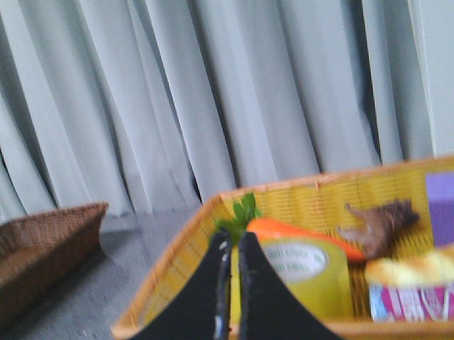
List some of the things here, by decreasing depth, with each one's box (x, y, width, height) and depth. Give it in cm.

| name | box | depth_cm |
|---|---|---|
| gray curtain | [0, 0, 454, 220] | 66.5 |
| brown wicker basket | [0, 203, 108, 123] | 63.2 |
| yellow basket | [112, 157, 342, 183] | 46.5 |
| orange toy carrot | [247, 217, 118, 44] | 42.0 |
| brown ginger root | [338, 200, 81, 60] | 38.8 |
| yellow cylindrical container | [260, 237, 93, 82] | 35.0 |
| yellow bread | [365, 244, 89, 43] | 27.6 |
| pink and white package | [370, 283, 84, 39] | 24.0 |

